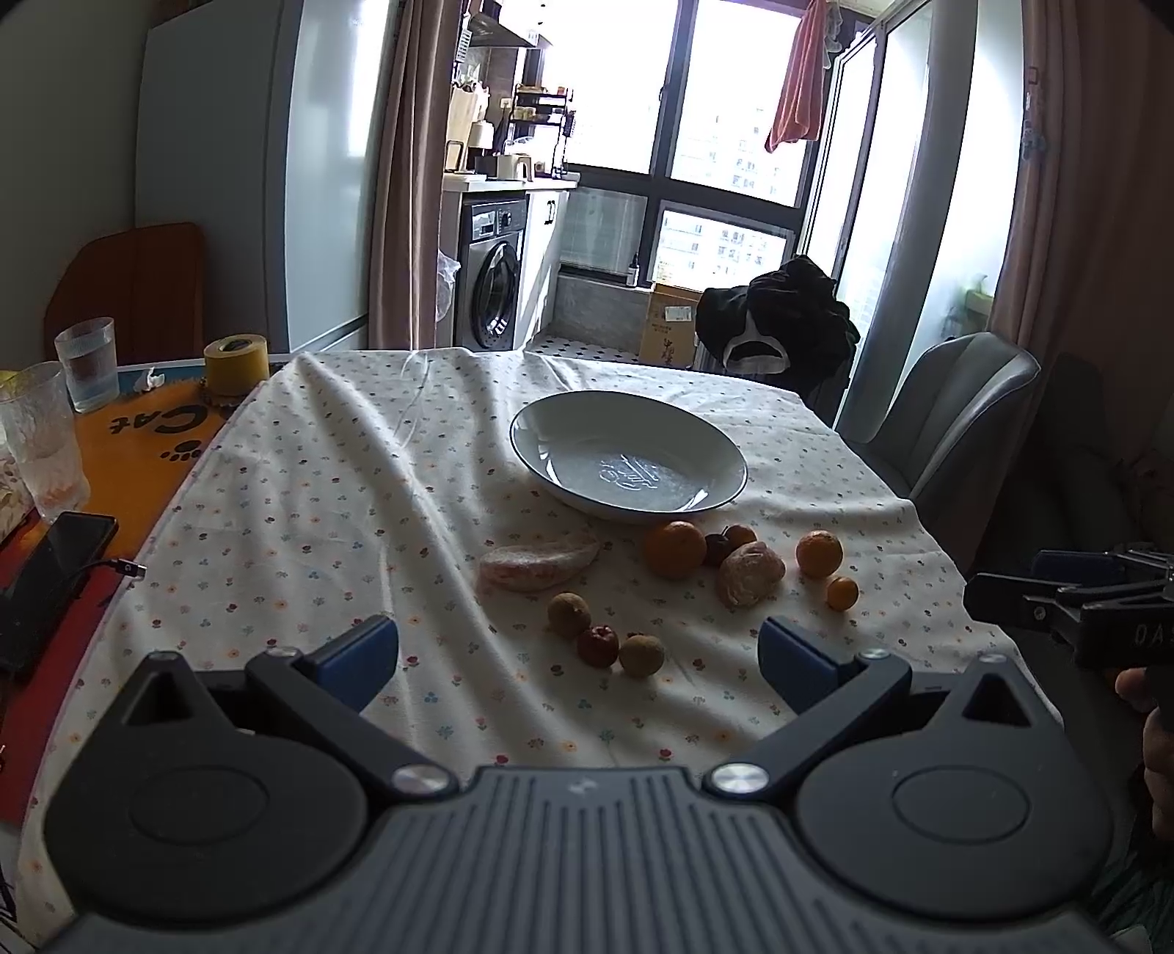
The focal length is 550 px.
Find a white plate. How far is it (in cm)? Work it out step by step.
Location: (629, 459)
Edges: (511, 438), (746, 478)
Span in pixels = sqrt((746 - 511)**2 + (478 - 438)**2) = 238 px
Real span ~ 20.1 cm
Depth = focal length * real span / span in pixels = 550 * 20.1 / 238 = 46.4 cm
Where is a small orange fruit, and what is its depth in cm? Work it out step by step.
Location: (674, 548)
Edges: (645, 561), (705, 541)
Span in pixels = sqrt((705 - 645)**2 + (561 - 541)**2) = 63 px
Real span ~ 4.4 cm
Depth = focal length * real span / span in pixels = 550 * 4.4 / 63 = 38.4 cm
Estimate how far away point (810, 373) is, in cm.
132.5
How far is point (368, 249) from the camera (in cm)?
118.3
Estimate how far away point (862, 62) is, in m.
1.547
